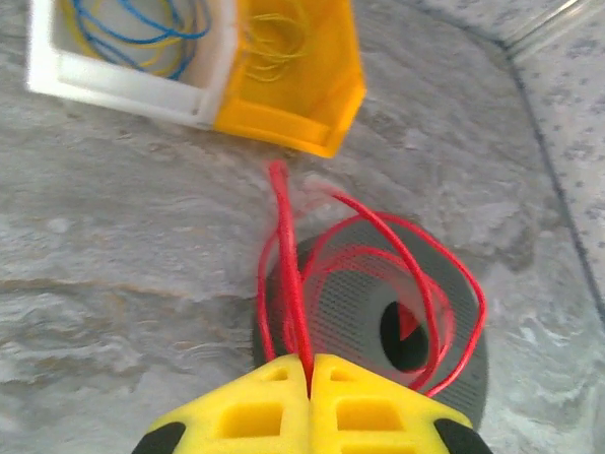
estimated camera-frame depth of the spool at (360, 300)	29 cm
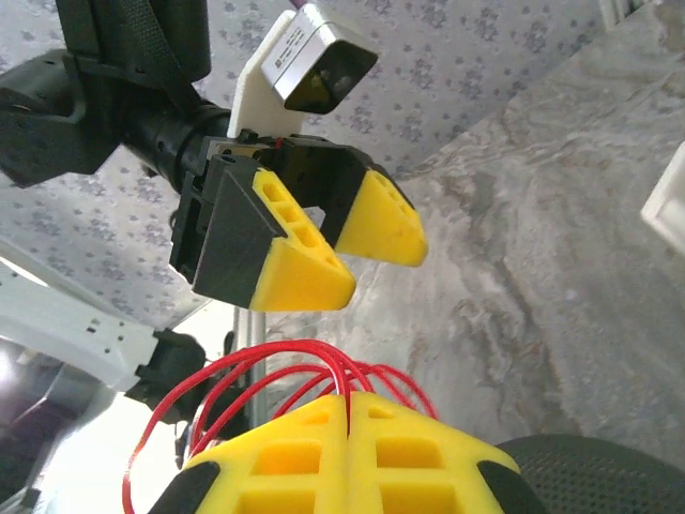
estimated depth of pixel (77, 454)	75 cm
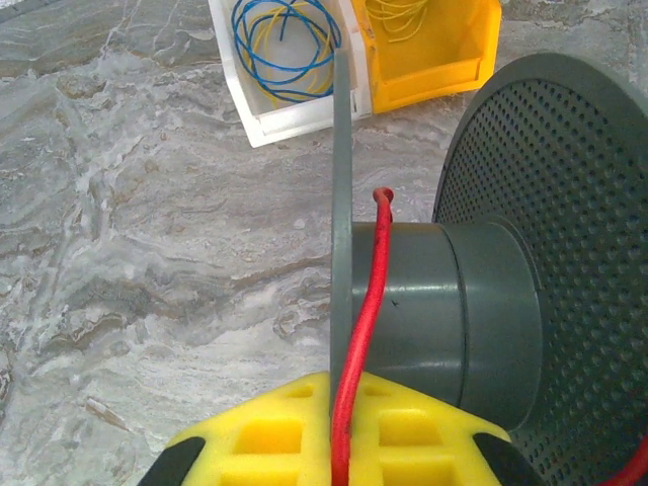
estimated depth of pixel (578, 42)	42 cm
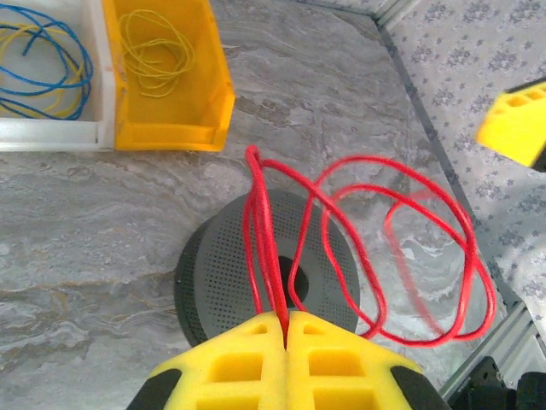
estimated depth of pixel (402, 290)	53 cm
